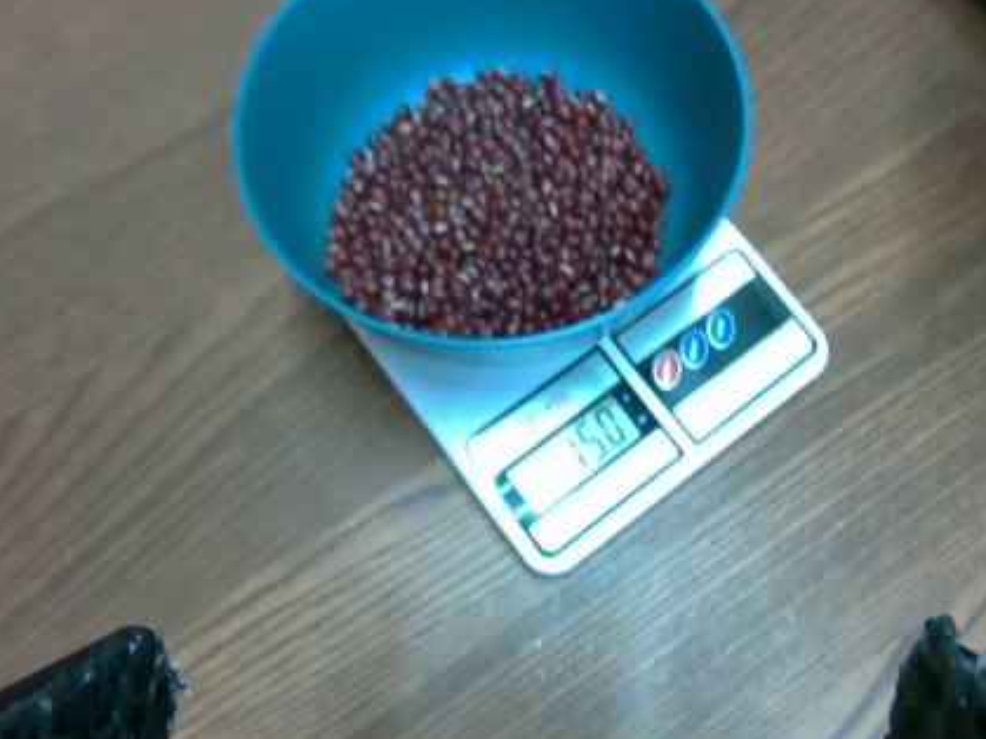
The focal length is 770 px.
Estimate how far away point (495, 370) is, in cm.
30.6
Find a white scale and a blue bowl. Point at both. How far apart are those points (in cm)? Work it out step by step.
White scale: pixel (575, 427), depth ≈ 30.1 cm
Blue bowl: pixel (370, 34), depth ≈ 28.8 cm
Difference across the image ≈ 16.8 cm
Depth difference = 30.1 - 28.8 = 1.3 cm
Distance = sqrt(difference across the image^2 + depth difference^2) = sqrt(16.8^2 + 1.3^2) = 16.9 cm
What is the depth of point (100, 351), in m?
0.33
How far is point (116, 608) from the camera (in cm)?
29.9
